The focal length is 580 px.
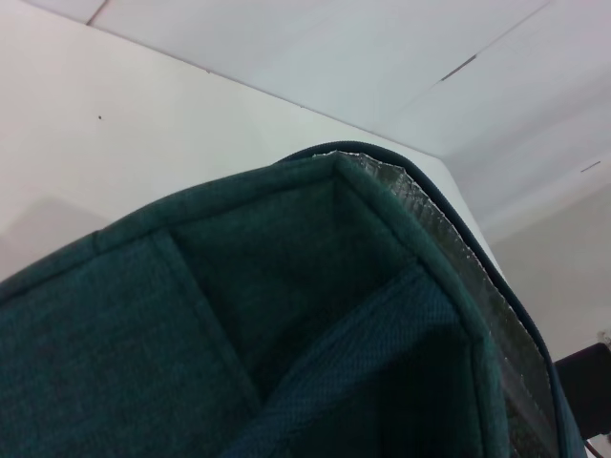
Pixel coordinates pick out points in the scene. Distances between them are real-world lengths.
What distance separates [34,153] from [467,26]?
16.56 inches

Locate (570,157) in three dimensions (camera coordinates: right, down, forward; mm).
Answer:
(518, -142, 1121)

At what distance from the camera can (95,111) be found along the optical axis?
36.4 centimetres

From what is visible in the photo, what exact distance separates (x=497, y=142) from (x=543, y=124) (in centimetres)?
7.3

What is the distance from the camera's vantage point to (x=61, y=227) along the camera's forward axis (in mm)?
304

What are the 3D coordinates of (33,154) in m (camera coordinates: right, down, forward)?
(-0.141, -0.042, 0.313)

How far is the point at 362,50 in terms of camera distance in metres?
0.535

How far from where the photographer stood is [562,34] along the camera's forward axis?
2.132 feet

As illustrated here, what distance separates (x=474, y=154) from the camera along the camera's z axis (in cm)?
90.1

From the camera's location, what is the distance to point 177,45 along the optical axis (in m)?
0.443

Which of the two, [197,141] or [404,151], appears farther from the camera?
[404,151]

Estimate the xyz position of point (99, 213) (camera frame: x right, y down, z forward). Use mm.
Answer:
(-112, -11, 328)

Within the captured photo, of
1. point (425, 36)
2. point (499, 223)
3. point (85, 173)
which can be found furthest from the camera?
point (499, 223)

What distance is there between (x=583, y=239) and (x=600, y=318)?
8.29 inches

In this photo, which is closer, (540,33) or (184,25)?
(184,25)

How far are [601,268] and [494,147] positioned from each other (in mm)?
828

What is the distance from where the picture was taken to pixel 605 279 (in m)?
1.529

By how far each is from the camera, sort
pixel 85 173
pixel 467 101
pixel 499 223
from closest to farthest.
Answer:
pixel 85 173, pixel 467 101, pixel 499 223

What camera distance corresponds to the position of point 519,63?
0.673 metres

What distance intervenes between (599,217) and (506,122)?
2.867ft

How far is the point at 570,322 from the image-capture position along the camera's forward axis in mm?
1564

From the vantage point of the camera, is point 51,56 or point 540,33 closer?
point 51,56

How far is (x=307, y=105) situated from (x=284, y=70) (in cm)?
7.4
